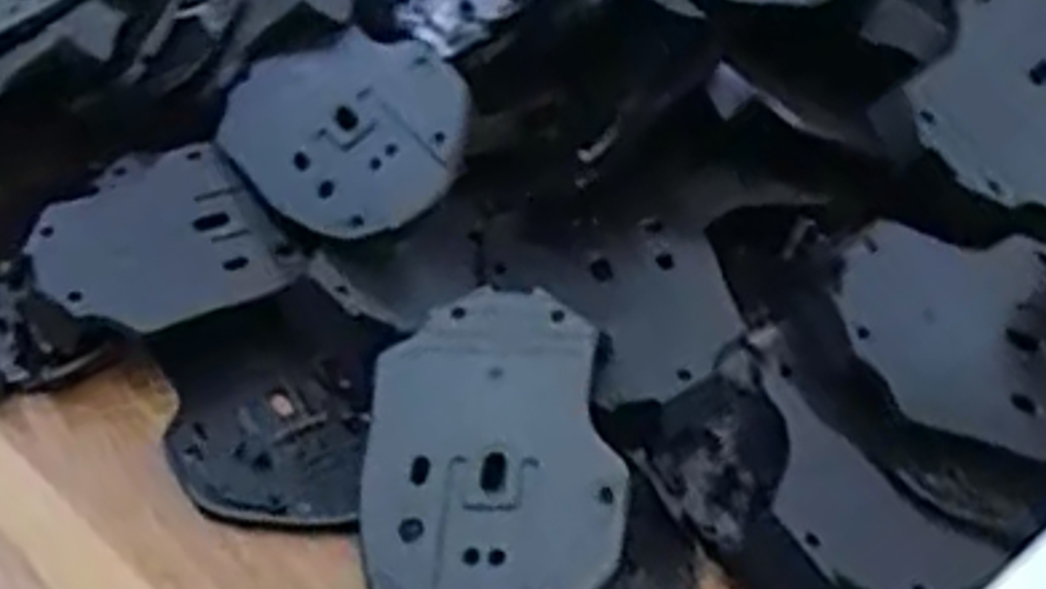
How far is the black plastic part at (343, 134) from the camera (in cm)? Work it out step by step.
Edges: (215, 134), (467, 134)
Actual size ≈ 8.7 cm
Size in pixels = 467 - 215 = 252 px
Focal length ≈ 1490 px
Depth = focal length * actual size / size in pixels = 1490 * 8.7 / 252 = 51.4 cm
